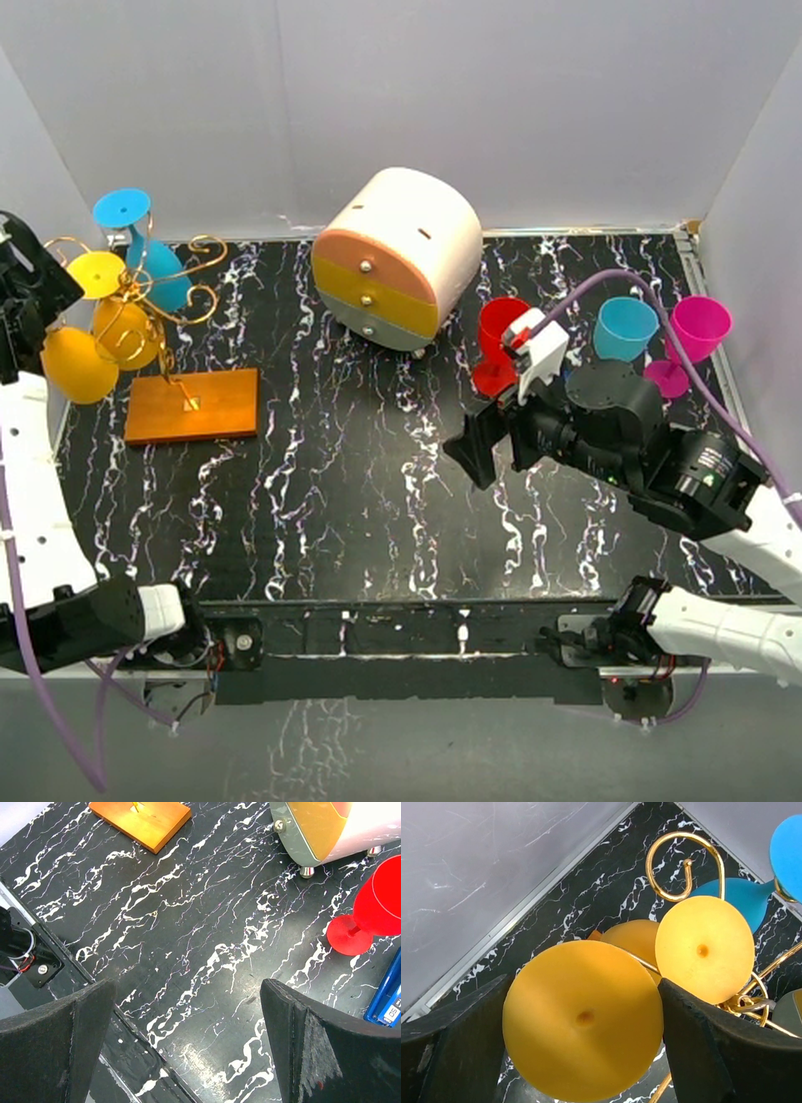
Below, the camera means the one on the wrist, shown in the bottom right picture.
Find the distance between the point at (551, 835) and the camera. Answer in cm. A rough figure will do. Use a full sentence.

The point at (551, 835) is at a depth of 41 cm.

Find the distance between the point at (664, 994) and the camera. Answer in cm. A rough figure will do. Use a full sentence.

The point at (664, 994) is at a depth of 14 cm.

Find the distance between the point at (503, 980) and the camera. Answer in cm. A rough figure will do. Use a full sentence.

The point at (503, 980) is at a depth of 14 cm.

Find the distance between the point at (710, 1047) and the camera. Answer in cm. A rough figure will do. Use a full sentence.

The point at (710, 1047) is at a depth of 9 cm.

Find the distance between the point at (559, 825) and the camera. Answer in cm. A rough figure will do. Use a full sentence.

The point at (559, 825) is at a depth of 41 cm.

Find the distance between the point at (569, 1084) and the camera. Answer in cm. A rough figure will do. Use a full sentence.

The point at (569, 1084) is at a depth of 12 cm.

